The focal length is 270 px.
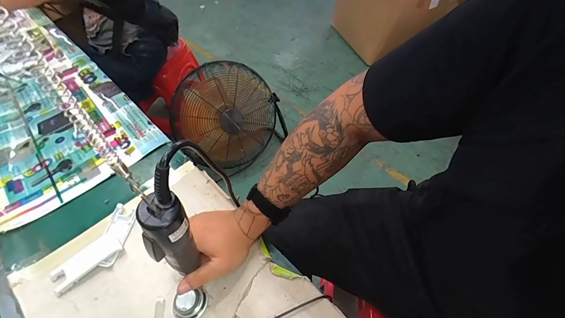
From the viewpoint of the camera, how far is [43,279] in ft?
1.383

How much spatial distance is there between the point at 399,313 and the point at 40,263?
59.5 centimetres

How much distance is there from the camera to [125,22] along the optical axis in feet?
3.595

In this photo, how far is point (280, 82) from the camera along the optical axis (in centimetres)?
209.1

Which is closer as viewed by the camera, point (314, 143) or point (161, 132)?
point (314, 143)

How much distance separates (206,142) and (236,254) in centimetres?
97.5

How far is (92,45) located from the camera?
46.80 inches

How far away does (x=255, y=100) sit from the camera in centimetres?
136.3

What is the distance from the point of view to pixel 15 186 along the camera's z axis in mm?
540

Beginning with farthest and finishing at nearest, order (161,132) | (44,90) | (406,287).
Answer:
(44,90) > (161,132) > (406,287)

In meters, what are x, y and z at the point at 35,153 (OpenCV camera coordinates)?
(-0.542, -0.013, 0.597)

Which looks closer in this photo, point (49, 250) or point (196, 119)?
point (49, 250)

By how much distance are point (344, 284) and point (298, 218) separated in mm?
162

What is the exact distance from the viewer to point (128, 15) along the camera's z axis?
1089 mm

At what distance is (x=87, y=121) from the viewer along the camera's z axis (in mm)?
645

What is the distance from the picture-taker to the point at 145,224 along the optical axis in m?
0.224

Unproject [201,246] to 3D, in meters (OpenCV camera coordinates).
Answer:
(-0.113, 0.121, 0.379)

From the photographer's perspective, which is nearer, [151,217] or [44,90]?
[151,217]

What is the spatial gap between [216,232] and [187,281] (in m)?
0.072

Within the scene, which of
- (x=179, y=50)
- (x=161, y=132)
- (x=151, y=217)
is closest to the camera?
(x=151, y=217)

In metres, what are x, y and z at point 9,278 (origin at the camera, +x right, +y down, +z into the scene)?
(-0.417, 0.183, 0.417)

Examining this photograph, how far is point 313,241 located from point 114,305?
36.6 centimetres

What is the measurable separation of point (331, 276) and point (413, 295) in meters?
0.180
